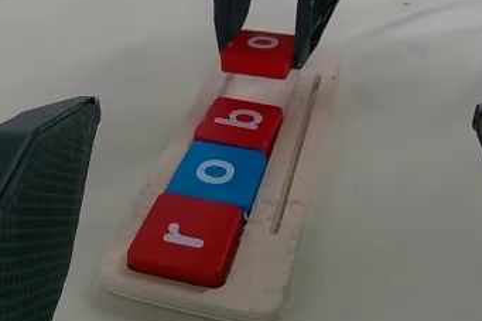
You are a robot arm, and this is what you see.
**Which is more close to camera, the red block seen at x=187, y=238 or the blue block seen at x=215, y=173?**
The closer one is the red block.

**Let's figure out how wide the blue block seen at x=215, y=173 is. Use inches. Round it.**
Probably around 1in.

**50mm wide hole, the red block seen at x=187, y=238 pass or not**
yes

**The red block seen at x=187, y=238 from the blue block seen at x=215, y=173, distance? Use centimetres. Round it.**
Around 3cm.

